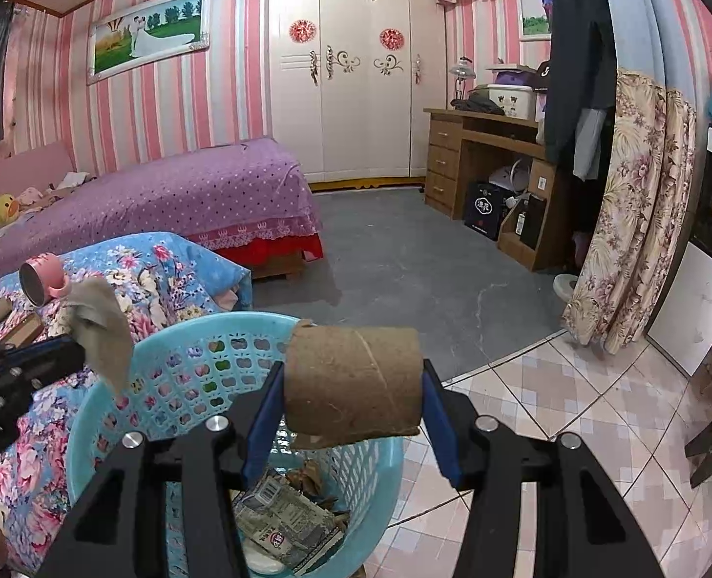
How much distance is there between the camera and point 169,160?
1608 mm

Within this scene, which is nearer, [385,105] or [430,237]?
[430,237]

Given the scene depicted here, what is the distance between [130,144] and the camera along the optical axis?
2.06 metres

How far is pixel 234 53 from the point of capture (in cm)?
199.9

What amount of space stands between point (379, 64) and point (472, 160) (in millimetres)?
1210

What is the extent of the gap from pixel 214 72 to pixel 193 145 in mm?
753

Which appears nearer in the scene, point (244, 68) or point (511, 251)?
point (511, 251)

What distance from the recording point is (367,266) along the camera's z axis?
1.37 meters

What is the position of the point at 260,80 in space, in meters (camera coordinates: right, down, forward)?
(-0.892, -1.969, 2.242)

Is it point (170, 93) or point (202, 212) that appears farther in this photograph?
point (170, 93)

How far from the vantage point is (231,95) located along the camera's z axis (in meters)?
2.22

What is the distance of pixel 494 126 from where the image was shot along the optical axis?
56.68 inches

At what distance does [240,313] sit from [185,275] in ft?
0.72

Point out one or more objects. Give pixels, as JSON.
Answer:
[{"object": "basket", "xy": [105, 421]}]

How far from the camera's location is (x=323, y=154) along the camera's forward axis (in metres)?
2.27

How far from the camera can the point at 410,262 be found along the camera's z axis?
1.40m

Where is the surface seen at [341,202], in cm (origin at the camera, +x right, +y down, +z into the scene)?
(-11.1, -65.2, 220.1)

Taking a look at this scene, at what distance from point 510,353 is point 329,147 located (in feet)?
6.77
